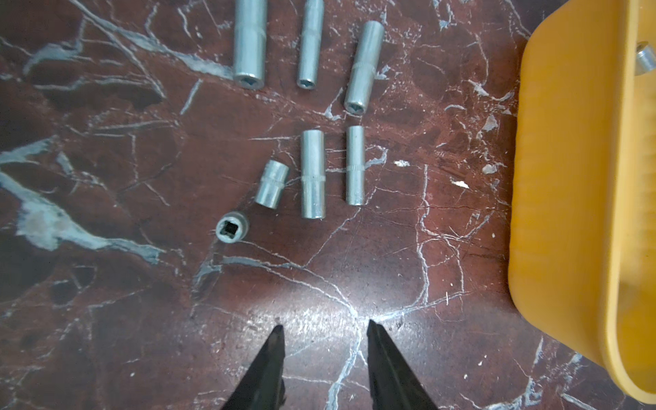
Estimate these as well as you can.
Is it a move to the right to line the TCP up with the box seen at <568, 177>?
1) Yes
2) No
1

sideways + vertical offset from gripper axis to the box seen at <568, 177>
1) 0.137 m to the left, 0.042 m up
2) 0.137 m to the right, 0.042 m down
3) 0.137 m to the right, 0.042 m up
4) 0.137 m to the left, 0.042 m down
3

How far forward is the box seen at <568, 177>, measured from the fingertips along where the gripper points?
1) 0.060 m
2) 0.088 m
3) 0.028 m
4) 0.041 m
1

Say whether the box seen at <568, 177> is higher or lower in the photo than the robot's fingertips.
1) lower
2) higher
2

